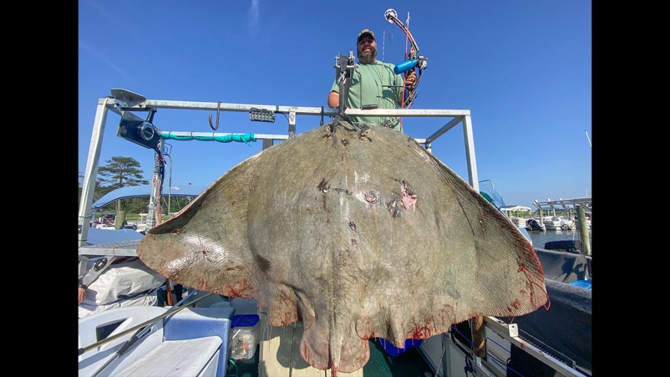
What is the true length of the metal pole at [91, 170], not its size in pixels?
2.2 feet

Next, the distance between the metal pole at [91, 170] and the blue bucket at [396, 350].
6.0 feet

Please, the length of the green tape on pole at [214, 137]?
2.0 feet

Is the green tape on pole at [214, 137]'s width under 0.087 feet?
No

Please estimate the real-world length of the boat railing at [150, 105], taking its longest visible dimension.
6.0 feet

Which one is more distant from the lens: the green tape on pole at [214, 137] or the boat railing at [150, 105]?
The green tape on pole

Exceeds 0.3 feet in width: the metal pole at [91, 170]?
No

